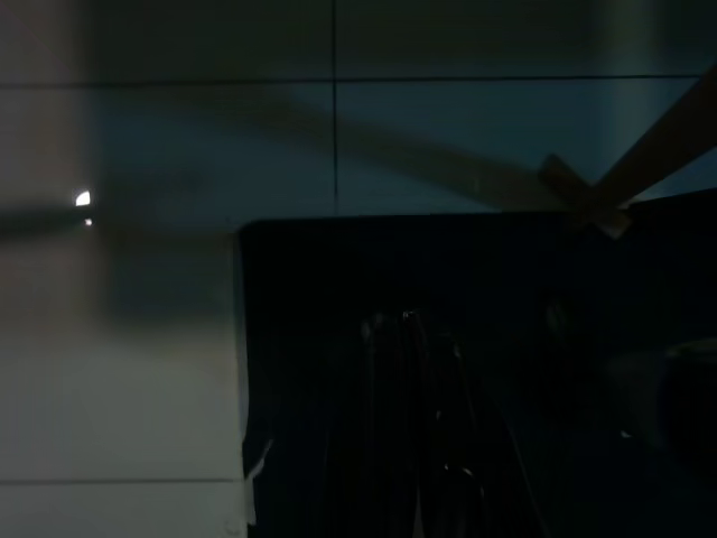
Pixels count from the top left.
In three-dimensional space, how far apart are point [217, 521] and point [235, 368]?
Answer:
They're about 22.9 cm apart.
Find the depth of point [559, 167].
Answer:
67.2 cm or so.
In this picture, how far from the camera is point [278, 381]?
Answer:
Around 65.3 cm.
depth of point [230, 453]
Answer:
It's about 65.4 cm away.
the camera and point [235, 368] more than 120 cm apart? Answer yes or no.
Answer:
No
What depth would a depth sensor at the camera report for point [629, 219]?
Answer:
66.9 cm.
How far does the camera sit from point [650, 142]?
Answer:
Depth: 40.5 cm.
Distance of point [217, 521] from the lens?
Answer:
Approximately 65.4 cm.
